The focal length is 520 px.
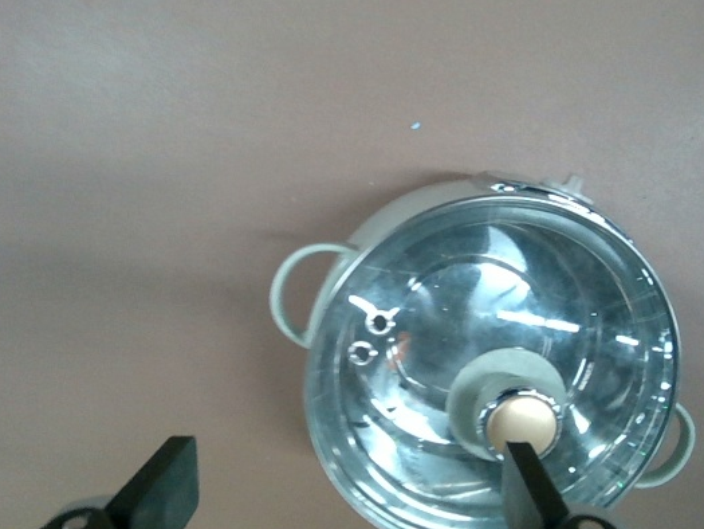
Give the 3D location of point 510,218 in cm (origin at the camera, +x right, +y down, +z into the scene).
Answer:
(9.7, -2.8, 31.3)

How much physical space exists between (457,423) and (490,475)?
0.088 meters

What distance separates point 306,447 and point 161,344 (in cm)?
16.0

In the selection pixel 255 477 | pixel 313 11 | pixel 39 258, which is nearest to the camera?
pixel 313 11

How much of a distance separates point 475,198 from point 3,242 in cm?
39.8

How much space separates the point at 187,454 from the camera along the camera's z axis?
0.145 m

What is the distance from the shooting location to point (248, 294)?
0.458 m

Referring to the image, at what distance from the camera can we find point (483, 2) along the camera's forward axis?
41.1 centimetres

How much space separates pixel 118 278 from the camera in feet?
1.503

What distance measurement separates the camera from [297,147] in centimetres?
43.5

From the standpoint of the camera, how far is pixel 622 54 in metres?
0.415

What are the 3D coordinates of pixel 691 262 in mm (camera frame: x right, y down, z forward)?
(302, -2, 442)

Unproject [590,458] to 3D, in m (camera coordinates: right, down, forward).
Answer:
(0.167, 0.136, 0.351)

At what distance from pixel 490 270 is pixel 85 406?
14.83 inches

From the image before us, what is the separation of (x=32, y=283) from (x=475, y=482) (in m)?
0.398

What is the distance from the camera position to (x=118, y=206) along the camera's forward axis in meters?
0.447

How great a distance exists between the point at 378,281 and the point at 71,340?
304mm

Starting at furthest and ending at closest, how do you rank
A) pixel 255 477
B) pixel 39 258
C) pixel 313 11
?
pixel 255 477, pixel 39 258, pixel 313 11

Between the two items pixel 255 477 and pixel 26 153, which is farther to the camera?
pixel 255 477

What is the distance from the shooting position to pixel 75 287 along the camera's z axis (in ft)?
1.511

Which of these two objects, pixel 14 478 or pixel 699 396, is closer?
pixel 699 396

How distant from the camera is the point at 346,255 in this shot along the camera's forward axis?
0.328 meters
